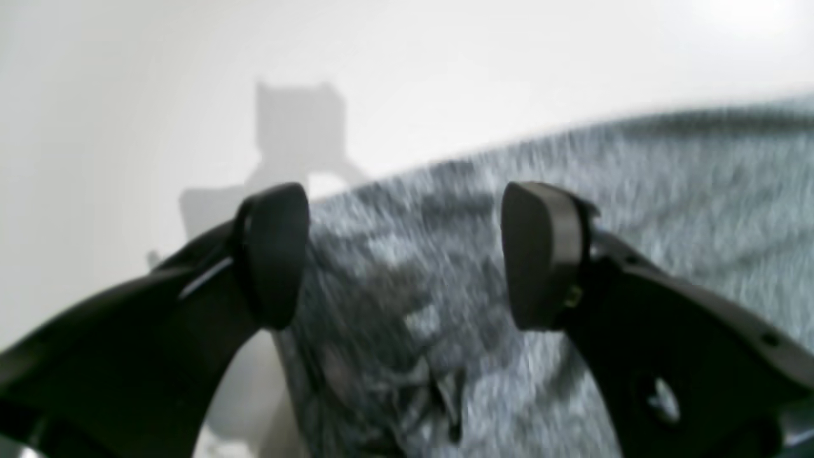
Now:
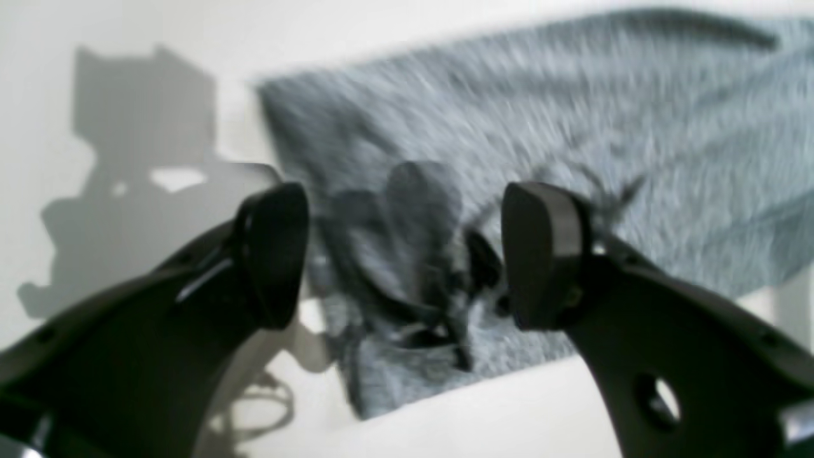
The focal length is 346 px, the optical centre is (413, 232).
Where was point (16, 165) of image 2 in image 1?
[92, 280]
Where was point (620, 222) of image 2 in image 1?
hidden
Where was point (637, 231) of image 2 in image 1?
hidden
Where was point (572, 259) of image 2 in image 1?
on the gripper
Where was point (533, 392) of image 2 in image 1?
out of view
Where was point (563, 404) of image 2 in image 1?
out of view
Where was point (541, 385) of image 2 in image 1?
out of view
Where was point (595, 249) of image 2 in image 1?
on the gripper
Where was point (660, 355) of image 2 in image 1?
on the gripper
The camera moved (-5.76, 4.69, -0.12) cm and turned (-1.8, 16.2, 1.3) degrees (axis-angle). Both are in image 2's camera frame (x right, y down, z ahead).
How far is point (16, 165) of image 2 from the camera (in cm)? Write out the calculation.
Match in image 1: (92, 280)
Lens distortion: too large to triangulate
Estimated depth ~ 11.9 cm
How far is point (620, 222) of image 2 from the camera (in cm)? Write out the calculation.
Match in image 1: hidden, so can't triangulate
Estimated depth ~ 17.9 cm
